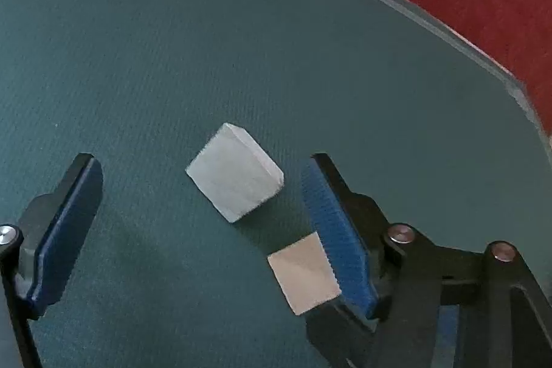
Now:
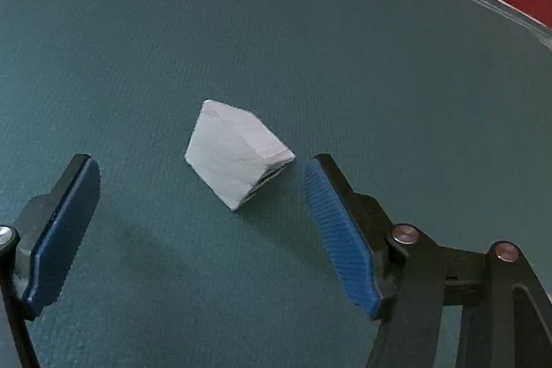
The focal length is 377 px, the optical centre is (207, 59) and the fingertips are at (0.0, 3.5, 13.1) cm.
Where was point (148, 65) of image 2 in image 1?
[150, 66]
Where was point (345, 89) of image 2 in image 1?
[331, 114]
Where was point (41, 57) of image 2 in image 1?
[44, 45]
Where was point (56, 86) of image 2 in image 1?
[57, 76]
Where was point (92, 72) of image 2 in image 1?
[95, 67]
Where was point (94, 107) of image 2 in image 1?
[96, 103]
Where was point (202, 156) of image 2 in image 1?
[205, 165]
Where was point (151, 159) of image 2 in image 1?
[151, 161]
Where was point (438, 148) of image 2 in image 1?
[409, 179]
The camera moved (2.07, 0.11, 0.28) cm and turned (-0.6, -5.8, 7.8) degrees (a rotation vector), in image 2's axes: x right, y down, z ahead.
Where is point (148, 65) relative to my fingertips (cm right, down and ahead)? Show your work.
Match in image 1: (150, 66)
Lens distortion: small
With the camera's turn undone = (150, 66) rotated by (0.6, 5.8, -7.8) degrees = (190, 67)
Disparity in x = 190 - 148 = 42 px
Pixels from centre = 190 - 207 = -17 px
Depth = (focal length × move right - pixels from centre × move ahead) / disparity = (377 × 2.07 - (-17) × 0.28) / 42 = (780.39 - (-4.76)) / 42 = 785.15 / 42 = 18.7 cm
Right of the camera = (x - centre x) × depth / focal length = (148 - 207) × 18.7 / 377 = -2.9 cm
Down from the camera = (y - centre y) × depth / focal length = (65 - 59) × 18.7 / 377 = 0.3 cm
From the fingertips = (right, down, depth) - fingertips = (-2.9, 0.3, 18.7) - (0.0, 3.5, 13.1) = (-2.9, -3.2, 5.6) cm
Between the fingers? no
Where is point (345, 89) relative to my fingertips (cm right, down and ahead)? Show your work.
Match in image 1: (331, 114)
Lens distortion: small
With the camera's turn undone = (331, 114) rotated by (0.6, 5.8, -7.8) degrees = (381, 91)
Disparity in x = 381 - 345 = 36 px
Pixels from centre = 381 - 207 = 174 px
Depth = (focal length × move right - pixels from centre × move ahead) / disparity = (377 × 2.07 - 174 × 0.28) / 36 = (780.39 - 48.72) / 36 = 731.67 / 36 = 20.3 cm
Right of the camera ≈ 7.8 cm
Down from the camera ≈ 1.7 cm
From the fingertips = (right, down, depth) - fingertips = (7.8, 1.7, 20.3) - (0.0, 3.5, 13.1) = (7.8, -1.8, 7.2) cm
Between the fingers? no
